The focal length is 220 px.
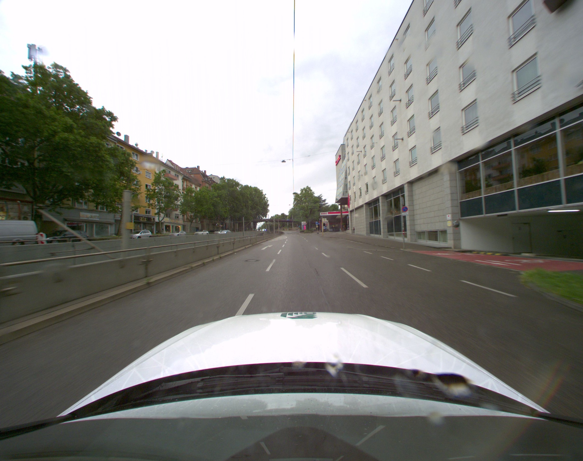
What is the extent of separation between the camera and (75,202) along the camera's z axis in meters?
33.5

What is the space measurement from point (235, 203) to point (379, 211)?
56534mm

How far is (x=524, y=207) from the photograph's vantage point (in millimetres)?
11126

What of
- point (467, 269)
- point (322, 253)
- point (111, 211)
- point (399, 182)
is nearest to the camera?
point (467, 269)

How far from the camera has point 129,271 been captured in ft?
20.0

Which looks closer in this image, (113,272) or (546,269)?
(113,272)

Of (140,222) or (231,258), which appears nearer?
(231,258)

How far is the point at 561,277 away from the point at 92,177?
127 ft

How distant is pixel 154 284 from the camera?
628 cm

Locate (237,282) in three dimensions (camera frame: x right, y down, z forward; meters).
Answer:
(-1.76, 1.58, 6.61)

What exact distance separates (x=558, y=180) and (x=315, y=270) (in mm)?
11473

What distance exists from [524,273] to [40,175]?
37118 millimetres

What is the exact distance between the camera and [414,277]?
270 inches

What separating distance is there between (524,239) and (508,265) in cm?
1117

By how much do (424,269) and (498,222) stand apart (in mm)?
12197

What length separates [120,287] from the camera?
5570 mm

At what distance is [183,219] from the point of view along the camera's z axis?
6362 cm

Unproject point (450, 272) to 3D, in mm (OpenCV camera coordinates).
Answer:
(5350, 1478, 7543)

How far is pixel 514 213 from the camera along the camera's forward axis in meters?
13.0

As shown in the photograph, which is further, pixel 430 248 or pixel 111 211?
pixel 111 211

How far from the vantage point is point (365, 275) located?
726 centimetres

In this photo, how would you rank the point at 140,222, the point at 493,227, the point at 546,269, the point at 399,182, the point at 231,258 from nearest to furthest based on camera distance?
the point at 546,269 < the point at 231,258 < the point at 493,227 < the point at 399,182 < the point at 140,222

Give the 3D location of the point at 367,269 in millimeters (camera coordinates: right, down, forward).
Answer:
(2748, 1514, 8356)
